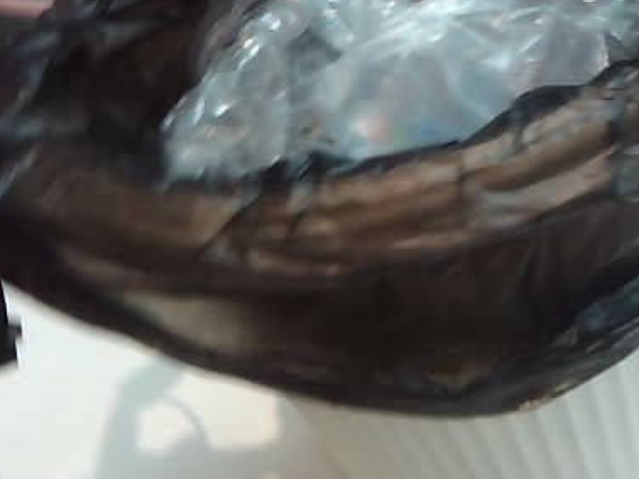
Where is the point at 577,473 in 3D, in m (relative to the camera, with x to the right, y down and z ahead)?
(0.087, 0.079, 0.253)

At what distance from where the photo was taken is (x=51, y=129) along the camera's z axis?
23.9 cm

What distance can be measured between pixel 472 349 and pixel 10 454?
46.4 cm

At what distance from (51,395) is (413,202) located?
1.637 feet

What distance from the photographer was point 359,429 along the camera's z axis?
0.872ft

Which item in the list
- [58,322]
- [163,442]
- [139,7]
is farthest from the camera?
[58,322]

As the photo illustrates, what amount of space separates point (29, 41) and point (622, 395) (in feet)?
0.742

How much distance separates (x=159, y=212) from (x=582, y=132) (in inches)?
3.87

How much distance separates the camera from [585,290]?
6.85 inches

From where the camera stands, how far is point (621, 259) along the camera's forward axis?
0.170 m

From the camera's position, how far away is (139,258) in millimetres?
195

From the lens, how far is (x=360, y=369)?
20.5 cm

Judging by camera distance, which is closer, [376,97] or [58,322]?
[376,97]

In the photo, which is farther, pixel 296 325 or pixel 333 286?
pixel 296 325

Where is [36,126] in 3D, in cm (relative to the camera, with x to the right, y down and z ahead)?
(-8.4, -3.4, 24.1)

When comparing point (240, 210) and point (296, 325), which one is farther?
point (296, 325)

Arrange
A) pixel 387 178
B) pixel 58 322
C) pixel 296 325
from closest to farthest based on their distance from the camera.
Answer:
pixel 387 178, pixel 296 325, pixel 58 322

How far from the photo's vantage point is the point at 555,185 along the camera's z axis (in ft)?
0.512

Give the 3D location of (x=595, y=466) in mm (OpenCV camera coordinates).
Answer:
(93, 77, 252)

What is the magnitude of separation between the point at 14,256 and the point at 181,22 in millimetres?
101

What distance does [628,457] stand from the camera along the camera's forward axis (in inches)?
10.11

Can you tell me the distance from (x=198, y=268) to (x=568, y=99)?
0.092 metres

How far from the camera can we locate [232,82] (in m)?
0.227
